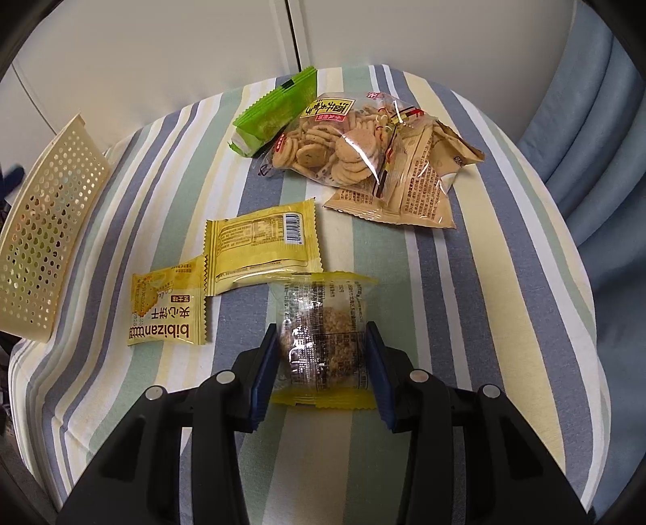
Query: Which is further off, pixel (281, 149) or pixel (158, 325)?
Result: pixel (281, 149)
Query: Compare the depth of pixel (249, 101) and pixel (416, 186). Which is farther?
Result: pixel (249, 101)
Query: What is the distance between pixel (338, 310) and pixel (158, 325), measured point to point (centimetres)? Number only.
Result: 11.3
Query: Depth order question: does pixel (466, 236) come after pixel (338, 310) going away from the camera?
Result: yep
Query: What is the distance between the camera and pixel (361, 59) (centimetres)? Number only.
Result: 23.3
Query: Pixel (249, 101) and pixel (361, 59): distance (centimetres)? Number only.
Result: 15.3
